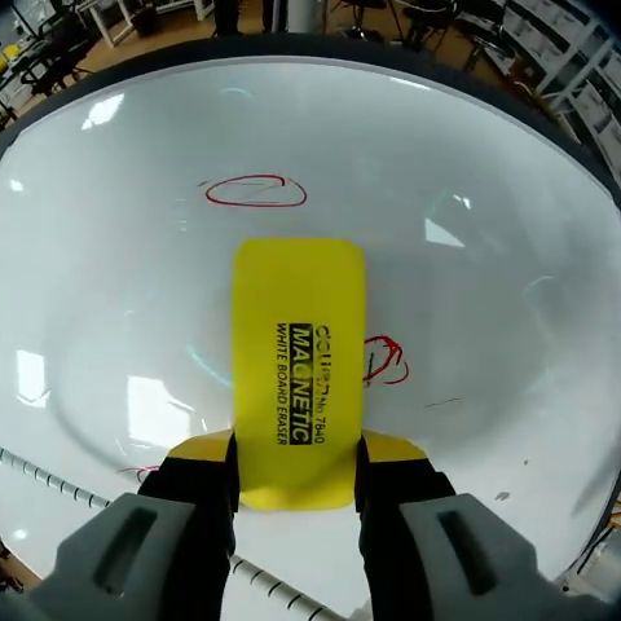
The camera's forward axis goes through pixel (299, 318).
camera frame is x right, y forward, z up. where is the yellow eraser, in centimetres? (0.0, 8.7, 0.9)
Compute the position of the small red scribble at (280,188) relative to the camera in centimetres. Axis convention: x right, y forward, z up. (-0.9, 13.5, 6.9)
